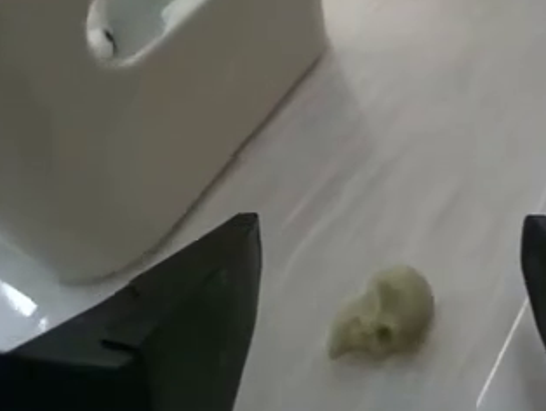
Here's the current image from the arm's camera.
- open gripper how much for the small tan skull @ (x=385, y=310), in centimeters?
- 2.1 centimeters
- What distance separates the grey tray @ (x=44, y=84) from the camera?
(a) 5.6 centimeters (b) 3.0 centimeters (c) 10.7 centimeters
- c
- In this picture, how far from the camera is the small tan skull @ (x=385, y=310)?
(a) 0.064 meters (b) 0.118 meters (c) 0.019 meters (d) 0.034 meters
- b
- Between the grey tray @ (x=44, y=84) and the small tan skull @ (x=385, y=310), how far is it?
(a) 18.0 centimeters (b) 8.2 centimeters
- b
